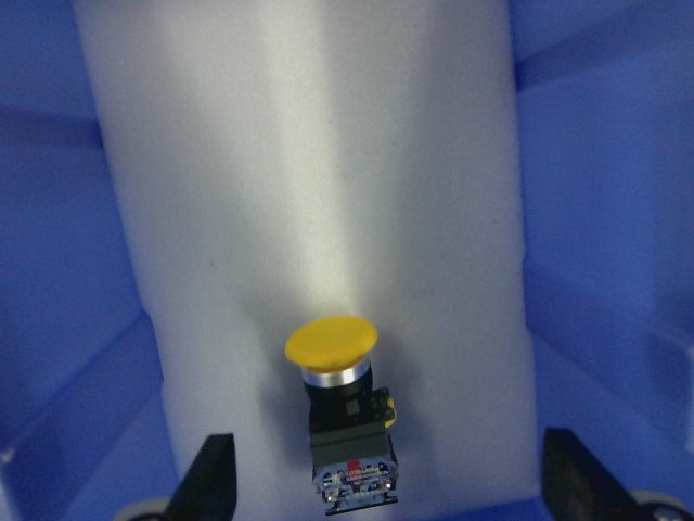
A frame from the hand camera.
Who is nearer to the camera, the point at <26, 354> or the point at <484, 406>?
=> the point at <26, 354>
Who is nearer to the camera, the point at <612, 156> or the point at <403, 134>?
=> the point at <612, 156>
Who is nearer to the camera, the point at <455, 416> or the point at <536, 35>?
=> the point at <536, 35>
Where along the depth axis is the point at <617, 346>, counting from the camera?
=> 17.0 centimetres
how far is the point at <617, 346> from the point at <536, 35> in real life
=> 11.9 centimetres
